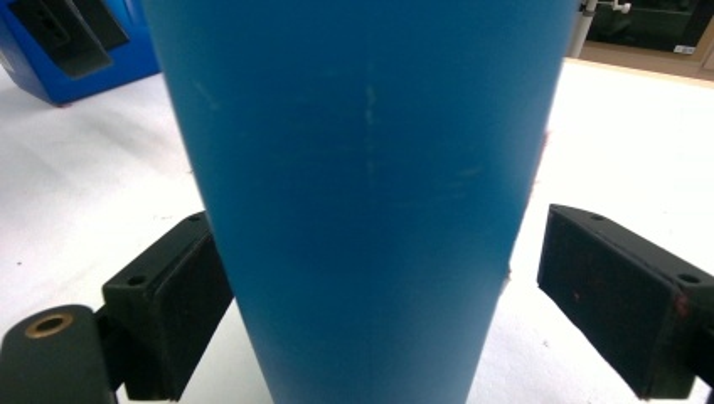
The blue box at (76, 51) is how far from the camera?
7.6 inches
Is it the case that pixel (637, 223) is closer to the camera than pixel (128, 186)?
yes
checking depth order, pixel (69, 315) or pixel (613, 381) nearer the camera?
pixel (69, 315)
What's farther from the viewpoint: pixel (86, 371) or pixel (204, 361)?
pixel (204, 361)
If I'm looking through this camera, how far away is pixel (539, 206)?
8.2 inches
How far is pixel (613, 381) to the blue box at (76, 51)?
11.4 inches
